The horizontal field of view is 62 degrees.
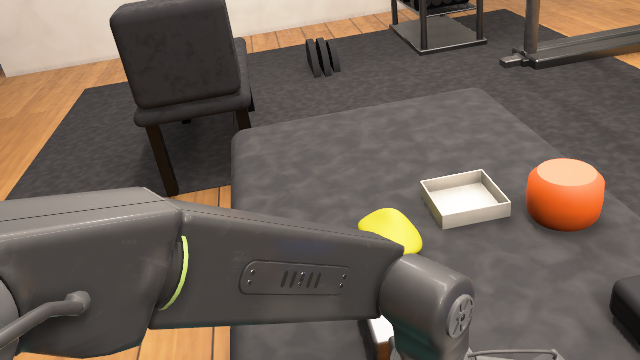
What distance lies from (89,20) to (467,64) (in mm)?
3659

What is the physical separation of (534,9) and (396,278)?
3.601 m

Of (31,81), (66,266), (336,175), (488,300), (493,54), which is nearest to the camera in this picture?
(66,266)

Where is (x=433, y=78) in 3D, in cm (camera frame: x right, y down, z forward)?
(79.0, -70.6, 369.0)

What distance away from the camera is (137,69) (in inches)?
92.47

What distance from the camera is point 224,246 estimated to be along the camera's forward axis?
29.1 centimetres

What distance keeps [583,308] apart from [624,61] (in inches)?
134.36

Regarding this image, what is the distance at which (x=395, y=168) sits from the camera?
1096 millimetres

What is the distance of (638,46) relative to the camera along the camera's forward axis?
3594 millimetres

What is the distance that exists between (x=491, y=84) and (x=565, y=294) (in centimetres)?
294.0

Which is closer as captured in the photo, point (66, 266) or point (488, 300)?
point (66, 266)

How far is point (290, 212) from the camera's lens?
3.298ft

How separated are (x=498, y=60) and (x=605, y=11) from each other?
4.858 ft

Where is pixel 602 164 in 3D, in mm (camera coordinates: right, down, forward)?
(1308, -72, 2456)

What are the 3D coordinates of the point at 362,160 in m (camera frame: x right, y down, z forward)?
(0.092, -0.042, 1.145)

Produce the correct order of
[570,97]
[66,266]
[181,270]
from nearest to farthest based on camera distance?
[66,266]
[181,270]
[570,97]

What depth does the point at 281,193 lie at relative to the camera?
107.0cm

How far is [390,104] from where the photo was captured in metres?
1.388

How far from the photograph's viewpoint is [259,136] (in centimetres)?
132.5

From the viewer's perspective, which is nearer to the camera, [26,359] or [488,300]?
[488,300]

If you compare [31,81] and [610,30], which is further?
[31,81]

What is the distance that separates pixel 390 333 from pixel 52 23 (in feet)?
18.095

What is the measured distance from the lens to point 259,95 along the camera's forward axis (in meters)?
3.864
